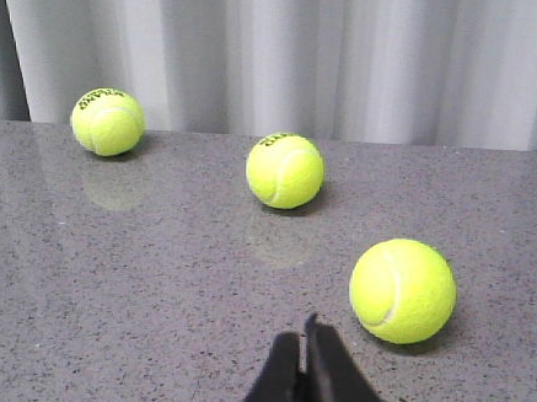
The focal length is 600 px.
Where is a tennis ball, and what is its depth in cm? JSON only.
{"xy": [402, 284], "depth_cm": 36.6}
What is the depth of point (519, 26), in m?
0.615
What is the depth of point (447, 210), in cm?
54.8
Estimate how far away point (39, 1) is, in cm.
63.1
